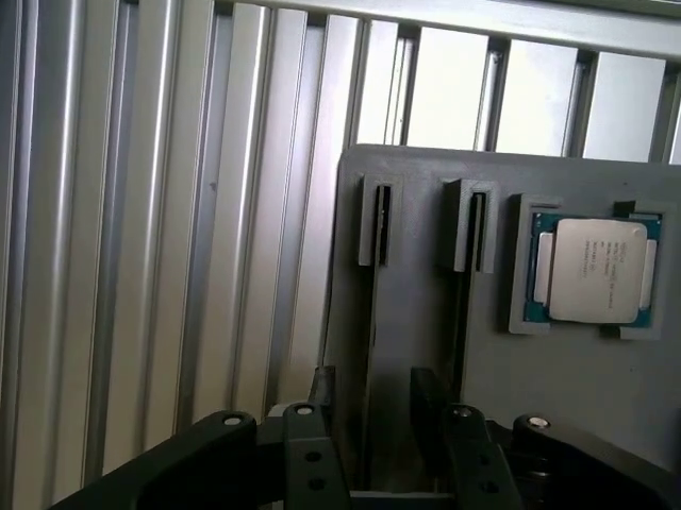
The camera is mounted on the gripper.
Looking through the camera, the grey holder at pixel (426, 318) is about 18.0 centimetres away.
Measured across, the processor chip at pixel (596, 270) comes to 3.7 centimetres.
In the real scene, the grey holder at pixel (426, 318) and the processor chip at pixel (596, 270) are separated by 7.0 centimetres, point to point.
